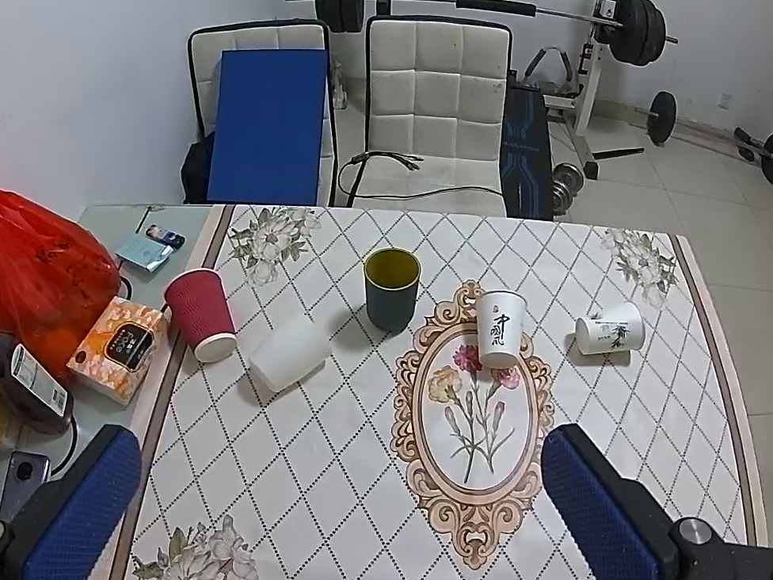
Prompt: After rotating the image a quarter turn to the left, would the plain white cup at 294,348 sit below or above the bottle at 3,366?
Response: above

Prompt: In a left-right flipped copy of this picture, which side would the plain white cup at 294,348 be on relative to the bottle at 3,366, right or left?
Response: left

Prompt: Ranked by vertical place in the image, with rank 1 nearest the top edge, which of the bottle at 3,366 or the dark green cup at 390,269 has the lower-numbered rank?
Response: the dark green cup

